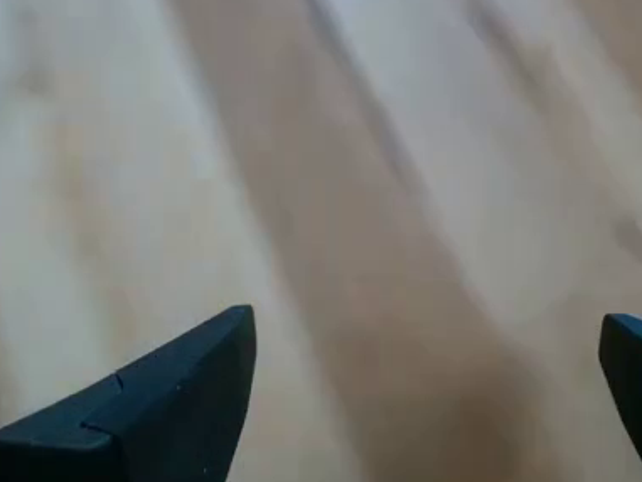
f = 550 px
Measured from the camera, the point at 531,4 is 0.14 metres away.
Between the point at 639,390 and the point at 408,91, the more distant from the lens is the point at 408,91.
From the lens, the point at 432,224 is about 0.14 metres away.
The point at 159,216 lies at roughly 0.16 metres from the camera.
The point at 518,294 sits 0.13 metres from the camera.
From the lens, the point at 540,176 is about 0.13 metres away.
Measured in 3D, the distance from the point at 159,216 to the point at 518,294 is 0.10 metres.
